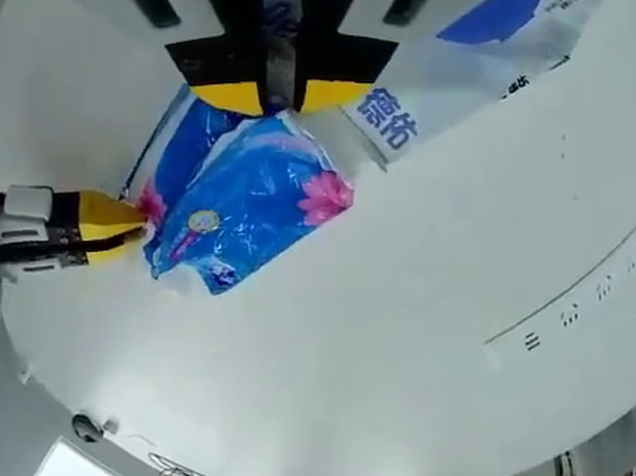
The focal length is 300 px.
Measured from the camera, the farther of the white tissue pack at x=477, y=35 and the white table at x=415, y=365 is the white table.
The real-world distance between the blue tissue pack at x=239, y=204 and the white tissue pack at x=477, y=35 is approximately 15.2 cm.
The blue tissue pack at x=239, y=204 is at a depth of 15.9 cm.
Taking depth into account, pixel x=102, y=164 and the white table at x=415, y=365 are 30.2 cm apart.
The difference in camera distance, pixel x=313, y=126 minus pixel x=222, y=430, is -23.8 cm.
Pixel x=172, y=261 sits 17.0 cm from the camera.
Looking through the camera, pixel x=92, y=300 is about 26.8 cm away.
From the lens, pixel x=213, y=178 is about 14.4 cm away.
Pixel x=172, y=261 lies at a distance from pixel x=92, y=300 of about 20.5 cm.
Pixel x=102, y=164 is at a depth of 17.5 cm.
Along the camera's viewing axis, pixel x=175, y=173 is 16.0 cm out.
